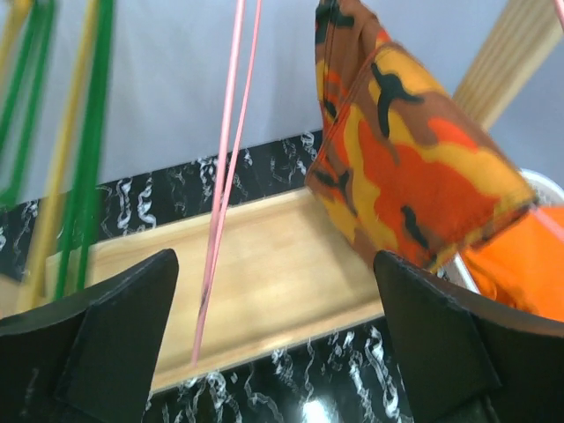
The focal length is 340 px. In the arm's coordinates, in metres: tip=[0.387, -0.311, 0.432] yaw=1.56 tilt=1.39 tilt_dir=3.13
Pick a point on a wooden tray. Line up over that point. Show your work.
Wooden tray: at (293, 284)
Spot straight below the gripper: (272, 367)
Offset right in the image ≈ 0.032 m
Offset up in the image ≈ 0.127 m
Image right, in the arm's axes = (cos(yaw), sin(yaw)) = (cos(1.56), sin(1.56)) = (0.011, 1.000)
Image up, in the arm's axes = (-sin(yaw), cos(yaw)) = (-1.000, 0.011)
Move = offset right * image right + offset up * image up = 0.032 * (0.011, 1.000) + 0.127 * (-1.000, 0.011) = (-0.127, 0.033) m
New position = tip + move = (0.387, -0.311) + (-0.127, 0.033) = (0.260, -0.278) m
Distance to move = sqrt((-0.127)^2 + 0.033^2) = 0.131 m
Lined up to begin with (within 0.02 m)? 0.131 >= 0.02, so no
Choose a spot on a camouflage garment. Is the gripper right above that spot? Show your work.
Camouflage garment: at (408, 176)
Spot straight below the gripper: (272, 367)
Offset right in the image ≈ 0.124 m
Offset up in the image ≈ 0.137 m
Image right, in the arm's axes = (cos(yaw), sin(yaw)) = (cos(1.56), sin(1.56)) = (0.011, 1.000)
Image up, in the arm's axes = (-sin(yaw), cos(yaw)) = (-1.000, 0.011)
Move = offset right * image right + offset up * image up = 0.124 * (0.011, 1.000) + 0.137 * (-1.000, 0.011) = (-0.136, 0.126) m
New position = tip + move = (0.387, -0.311) + (-0.136, 0.126) = (0.251, -0.185) m
Distance to move = sqrt((-0.136)^2 + 0.126^2) = 0.185 m
Lined up (within 0.02 m)? 0.185 >= 0.02, so no
